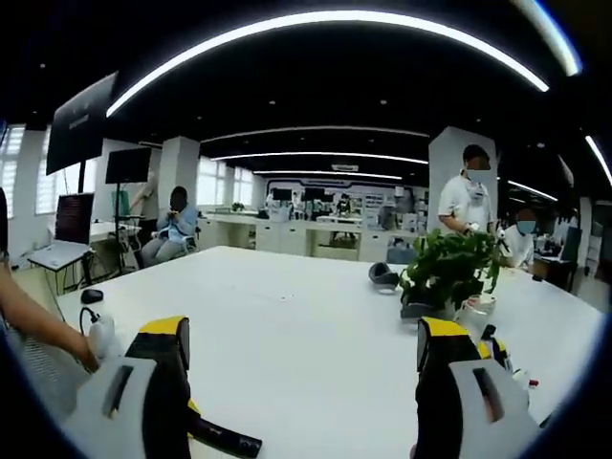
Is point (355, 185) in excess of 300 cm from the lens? yes
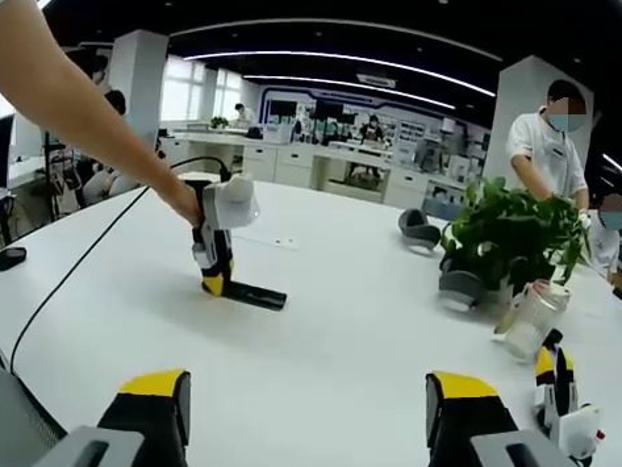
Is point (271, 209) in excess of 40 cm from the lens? yes
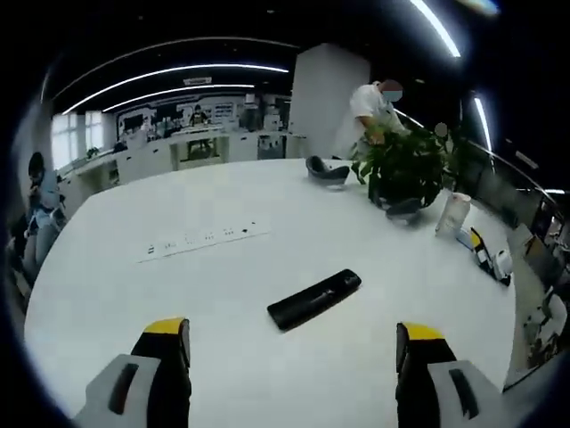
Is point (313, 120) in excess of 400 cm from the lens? no
